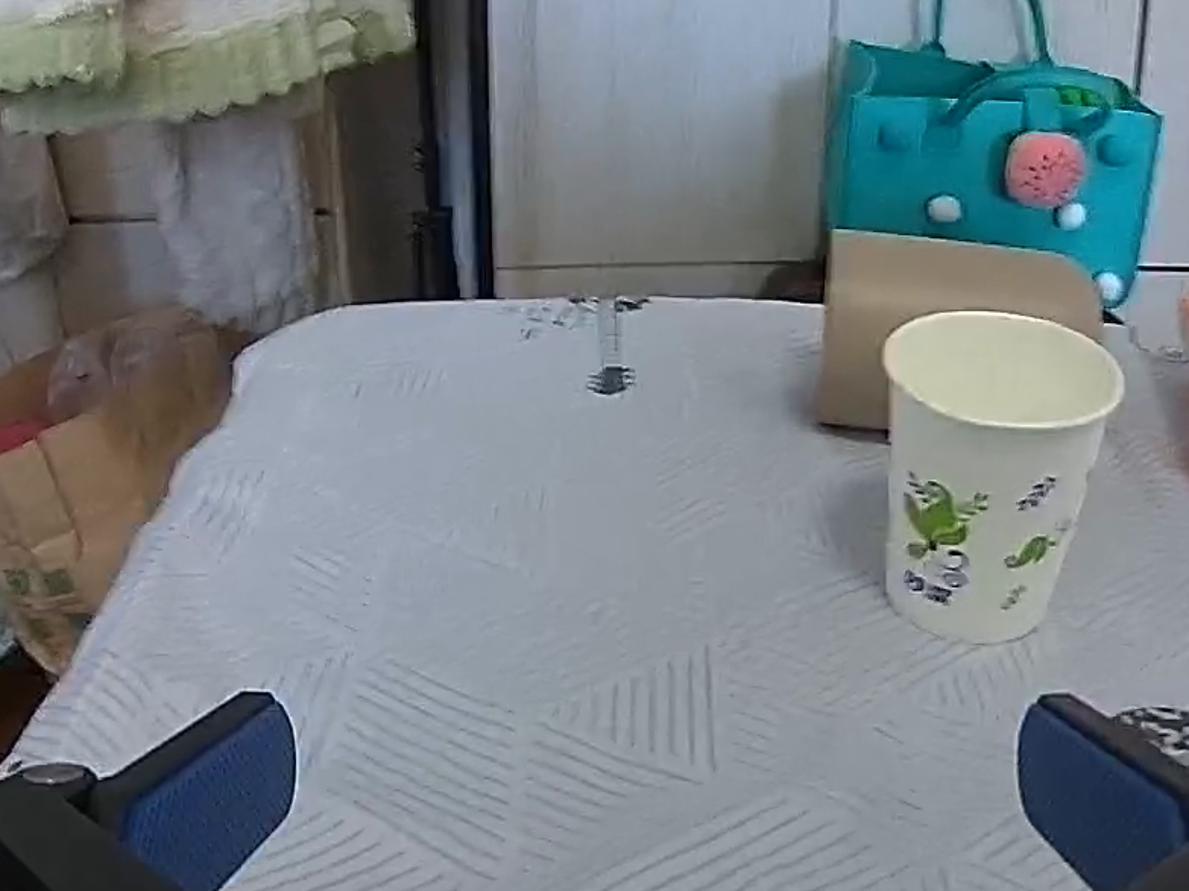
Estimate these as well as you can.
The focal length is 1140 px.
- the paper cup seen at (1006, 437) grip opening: 0.05 metres
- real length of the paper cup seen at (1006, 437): 0.10 metres
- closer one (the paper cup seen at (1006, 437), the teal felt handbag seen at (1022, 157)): The paper cup
